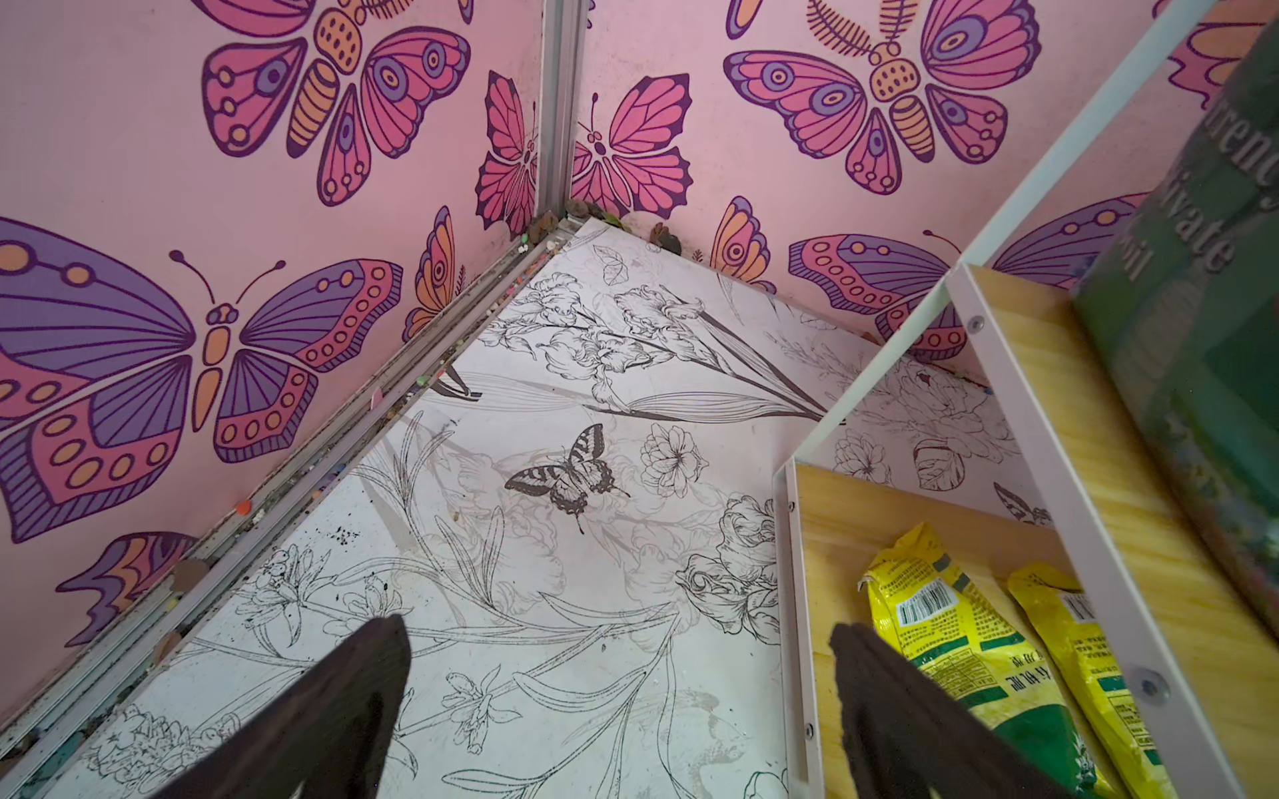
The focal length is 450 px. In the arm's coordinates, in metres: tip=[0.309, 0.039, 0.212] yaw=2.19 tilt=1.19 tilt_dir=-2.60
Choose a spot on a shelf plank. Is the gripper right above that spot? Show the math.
Shelf plank: pixel (1054, 351)
Going straight down, the gripper lands at: (551, 744)
Error right in the image ≈ 0.175 m
Error up in the image ≈ 0.104 m
Image right, in the arm's axes = (cos(yaw), sin(yaw)) = (cos(2.19), sin(2.19)) = (-0.580, 0.814)
Image up, in the arm's axes = (-sin(yaw), cos(yaw)) = (-0.814, -0.580)
Move = error right * image right + error up * image up = 0.175 * (-0.580, 0.814) + 0.104 * (-0.814, -0.580) = (-0.186, 0.082) m
Target = tip + move = (0.309, 0.039) + (-0.186, 0.082) = (0.123, 0.121) m
Distance to move = sqrt((-0.186)^2 + 0.082^2) = 0.203 m
Lined up (within 0.02 m)? 0.203 >= 0.02, so no
